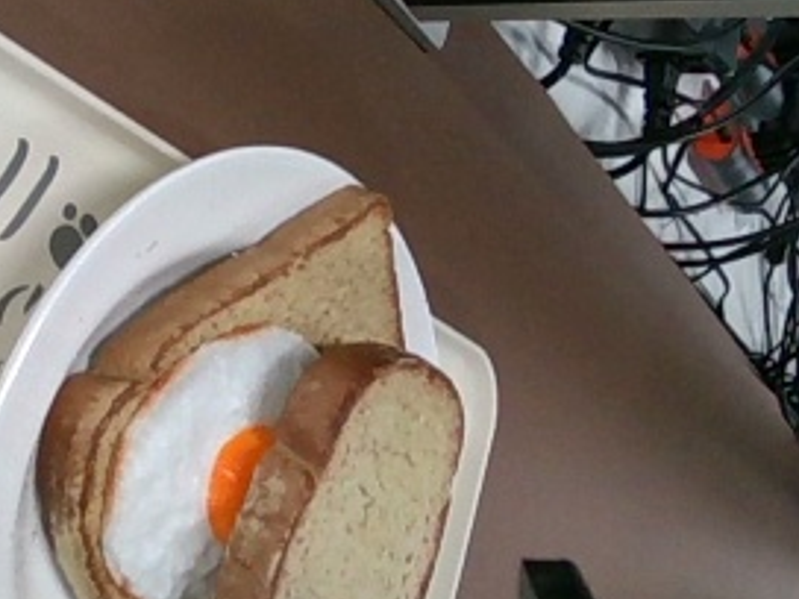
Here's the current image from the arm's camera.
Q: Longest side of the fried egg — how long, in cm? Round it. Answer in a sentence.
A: The longest side of the fried egg is approximately 8 centimeters.
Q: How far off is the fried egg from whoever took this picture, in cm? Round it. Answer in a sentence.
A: The fried egg is at a depth of 33 centimeters.
